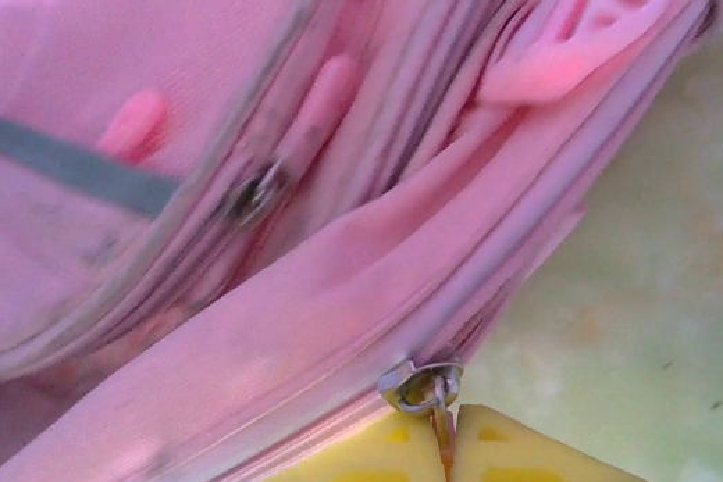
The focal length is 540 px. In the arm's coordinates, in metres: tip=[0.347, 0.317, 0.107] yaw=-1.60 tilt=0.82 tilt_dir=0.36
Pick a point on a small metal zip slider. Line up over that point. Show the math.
Small metal zip slider: pixel (421, 384)
Going straight down, the gripper lands at: (553, 414)
Gap right in the image ≈ 0.001 m
Gap up in the image ≈ 0.008 m
Image right, in the arm's axes = (cos(yaw), sin(yaw)) = (cos(-1.60), sin(-1.60)) = (-0.029, -1.000)
Image up, in the arm's axes = (-sin(yaw), cos(yaw)) = (1.000, -0.029)
Move = gap right × image right + gap up × image up = 0.001 × (-0.029, -1.000) + 0.008 × (1.000, -0.029) = (0.008, -0.001) m
Target = tip + move = (0.347, 0.317) + (0.008, -0.001) = (0.355, 0.316) m
Length of the move = √(0.008² + (-0.001)²) = 0.008 m
Lined up before moving (within 0.02 m)? 0.008 < 0.02, so yes
